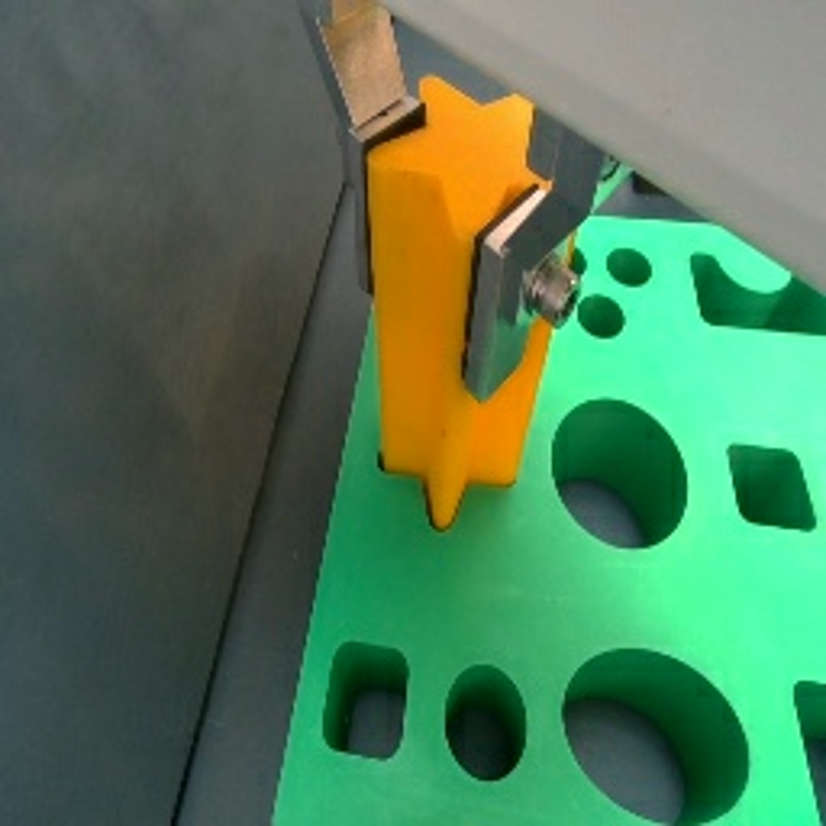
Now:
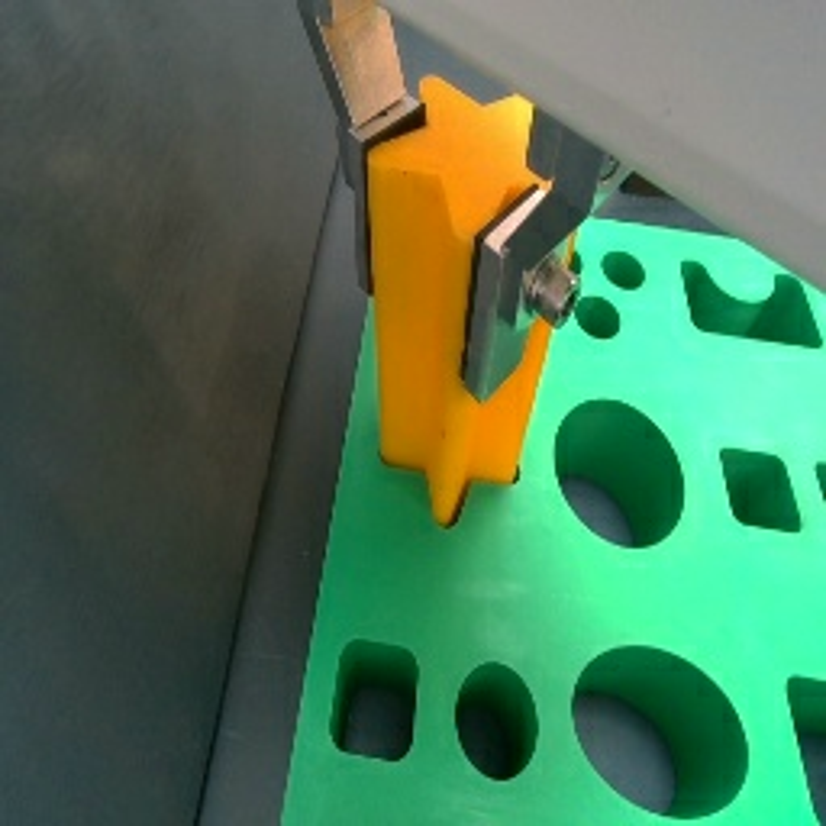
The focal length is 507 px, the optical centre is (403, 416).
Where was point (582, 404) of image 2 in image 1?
[583, 404]
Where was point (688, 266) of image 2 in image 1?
[699, 259]
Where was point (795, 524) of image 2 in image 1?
[807, 521]
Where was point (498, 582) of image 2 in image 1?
[491, 584]
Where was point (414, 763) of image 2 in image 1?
[402, 762]
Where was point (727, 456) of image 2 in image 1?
[735, 453]
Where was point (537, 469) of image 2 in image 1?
[536, 470]
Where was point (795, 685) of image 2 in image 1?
[802, 689]
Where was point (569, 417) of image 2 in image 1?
[569, 417]
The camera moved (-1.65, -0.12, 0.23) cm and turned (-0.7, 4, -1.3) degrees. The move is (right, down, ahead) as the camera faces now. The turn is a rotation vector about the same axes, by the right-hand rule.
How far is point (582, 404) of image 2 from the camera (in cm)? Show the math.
Match in image 1: (583, 404)
Lens distortion: small
With the camera's turn undone = (583, 404) rotated by (0.7, -4, 1.3) degrees = (544, 402)
Shift in x = 544 - 582 = -38 px
Pixels from centre = 544 - 403 = 141 px
Depth = (focal length × move right - pixels from centre × move ahead) / shift = (507 × (-1.65) - 141 × 0.23) / (-38) = (-836.55 - 32.43) / (-38) = -868.98 / (-38) = 22.9 cm
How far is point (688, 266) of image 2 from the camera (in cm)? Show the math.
Match in image 1: (699, 259)
Lens distortion: small, but non-square pixels can throw off triangulation
Depth by eye ≈ 26.4 cm
